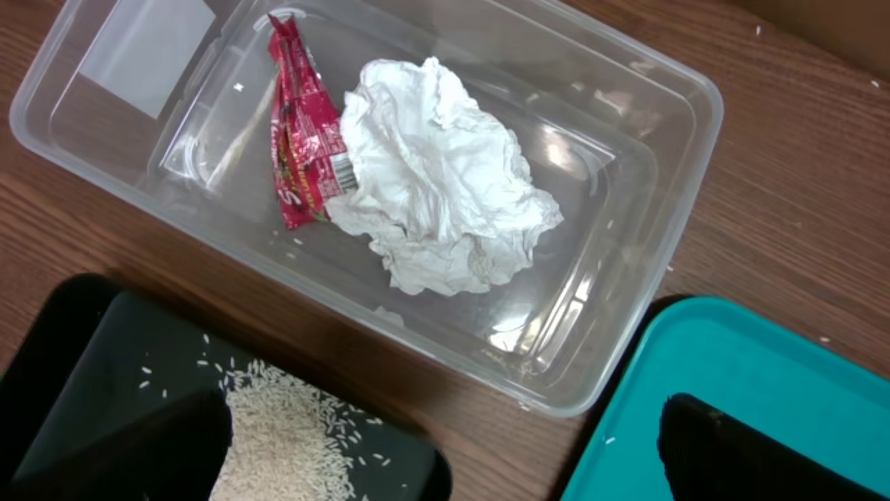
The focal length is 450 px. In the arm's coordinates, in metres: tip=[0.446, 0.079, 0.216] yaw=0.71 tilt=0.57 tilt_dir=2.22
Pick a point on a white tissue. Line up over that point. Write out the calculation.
White tissue: at (447, 203)
Where the gripper would land: (433, 338)
Offset right in the picture ≈ 0.008 m
Offset up in the picture ≈ 0.086 m
Picture right, in the arm's axes = (cos(yaw), sin(yaw)) = (cos(0.71), sin(0.71)) = (0.758, 0.652)
Picture up, in the arm's axes = (-sin(yaw), cos(yaw)) = (-0.652, 0.758)
Move = offset right × picture right + offset up × picture up = 0.008 × (0.758, 0.652) + 0.086 × (-0.652, 0.758) = (-0.050, 0.070) m
New position = tip + move = (0.446, 0.079) + (-0.050, 0.070) = (0.396, 0.149) m
Distance to move = √((-0.050)² + 0.070²) = 0.086 m
Already lined up (within 0.02 m)? 0.086 ≥ 0.02, so no
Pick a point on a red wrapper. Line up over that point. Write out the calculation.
Red wrapper: at (313, 169)
Where the gripper would land: (433, 338)
Offset right in the picture ≈ -0.079 m
Offset up in the picture ≈ 0.110 m
Picture right, in the arm's axes = (cos(yaw), sin(yaw)) = (cos(0.71), sin(0.71)) = (0.758, 0.652)
Picture up, in the arm's axes = (-sin(yaw), cos(yaw)) = (-0.652, 0.758)
Move = offset right × picture right + offset up × picture up = -0.079 × (0.758, 0.652) + 0.110 × (-0.652, 0.758) = (-0.132, 0.032) m
New position = tip + move = (0.446, 0.079) + (-0.132, 0.032) = (0.314, 0.111) m
Distance to move = √((-0.132)² + 0.032²) = 0.136 m
Already lined up (within 0.02 m)? 0.136 ≥ 0.02, so no
